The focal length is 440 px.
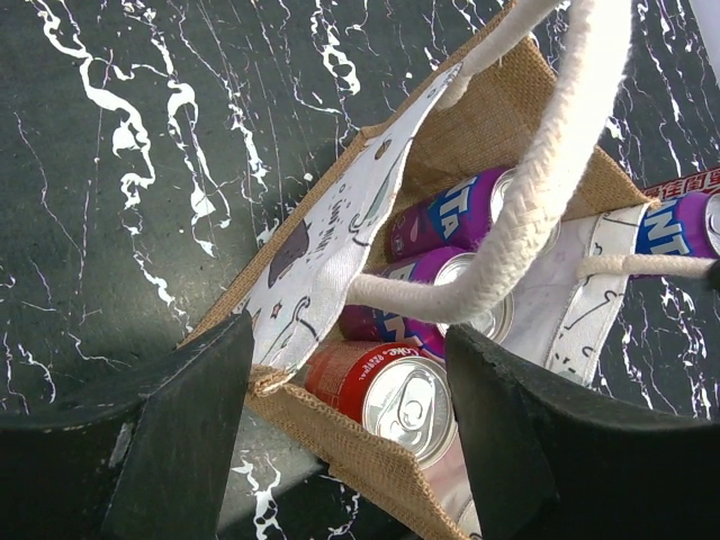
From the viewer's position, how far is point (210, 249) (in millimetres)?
294

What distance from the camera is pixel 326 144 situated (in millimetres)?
337

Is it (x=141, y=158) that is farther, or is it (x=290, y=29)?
(x=290, y=29)

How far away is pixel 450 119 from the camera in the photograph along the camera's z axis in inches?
10.56

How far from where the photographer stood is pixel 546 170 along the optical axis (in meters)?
0.08

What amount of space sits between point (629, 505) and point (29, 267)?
0.976ft

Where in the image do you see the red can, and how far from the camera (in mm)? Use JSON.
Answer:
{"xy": [388, 394], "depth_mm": 205}

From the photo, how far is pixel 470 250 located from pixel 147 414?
214mm

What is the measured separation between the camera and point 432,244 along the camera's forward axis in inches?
11.18

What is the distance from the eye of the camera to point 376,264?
13.17 inches

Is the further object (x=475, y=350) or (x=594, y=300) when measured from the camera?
(x=594, y=300)

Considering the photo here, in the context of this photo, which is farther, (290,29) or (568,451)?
(290,29)

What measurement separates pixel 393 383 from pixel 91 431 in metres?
0.16

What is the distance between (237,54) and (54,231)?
0.17 m

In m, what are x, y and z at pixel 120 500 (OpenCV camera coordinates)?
(-0.034, 0.034, 0.065)

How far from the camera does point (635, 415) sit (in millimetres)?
71

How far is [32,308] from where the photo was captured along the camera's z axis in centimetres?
24.9

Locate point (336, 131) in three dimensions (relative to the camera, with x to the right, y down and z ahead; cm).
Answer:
(-1.2, -11.0, 34.2)
